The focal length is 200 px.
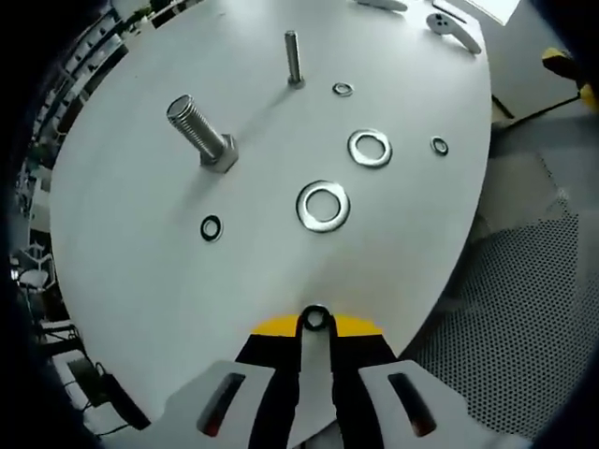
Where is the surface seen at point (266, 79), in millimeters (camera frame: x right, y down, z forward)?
(-46, -150, 155)

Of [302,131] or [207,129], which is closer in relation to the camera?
[207,129]

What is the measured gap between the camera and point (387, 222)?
13.3 centimetres

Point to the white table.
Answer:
(139, 253)

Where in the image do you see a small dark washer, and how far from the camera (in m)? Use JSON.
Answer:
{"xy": [316, 319], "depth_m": 0.125}

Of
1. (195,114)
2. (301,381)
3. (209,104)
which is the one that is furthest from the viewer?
(209,104)

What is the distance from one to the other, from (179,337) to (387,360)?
16.1cm

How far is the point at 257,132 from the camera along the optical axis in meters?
0.145

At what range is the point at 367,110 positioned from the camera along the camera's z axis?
0.147m

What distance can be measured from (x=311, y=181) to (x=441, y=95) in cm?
18.9

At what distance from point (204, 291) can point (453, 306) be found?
0.199 meters

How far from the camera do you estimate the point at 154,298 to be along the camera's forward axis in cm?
12.7

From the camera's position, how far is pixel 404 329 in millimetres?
121

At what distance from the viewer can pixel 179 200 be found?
0.138m

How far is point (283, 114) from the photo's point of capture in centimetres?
14.7

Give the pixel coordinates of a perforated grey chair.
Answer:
(524, 309)

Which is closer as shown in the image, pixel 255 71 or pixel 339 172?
pixel 339 172

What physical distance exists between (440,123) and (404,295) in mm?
163

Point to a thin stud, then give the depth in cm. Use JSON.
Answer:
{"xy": [292, 58], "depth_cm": 11.7}

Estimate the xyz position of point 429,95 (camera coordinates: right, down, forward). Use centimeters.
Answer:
(12.7, -14.3, 15.1)

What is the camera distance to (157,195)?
0.459ft

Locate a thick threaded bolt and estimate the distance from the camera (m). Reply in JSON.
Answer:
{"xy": [201, 131], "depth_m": 0.098}
